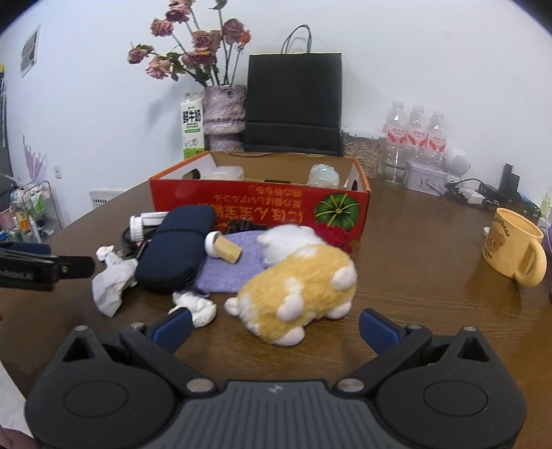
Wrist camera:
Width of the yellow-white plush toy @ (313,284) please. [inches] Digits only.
2
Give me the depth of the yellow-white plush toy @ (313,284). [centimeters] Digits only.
19
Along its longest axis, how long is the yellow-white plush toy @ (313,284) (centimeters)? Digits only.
10
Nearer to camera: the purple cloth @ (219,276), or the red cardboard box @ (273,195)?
purple cloth
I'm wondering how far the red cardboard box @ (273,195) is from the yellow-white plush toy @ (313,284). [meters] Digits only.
0.18
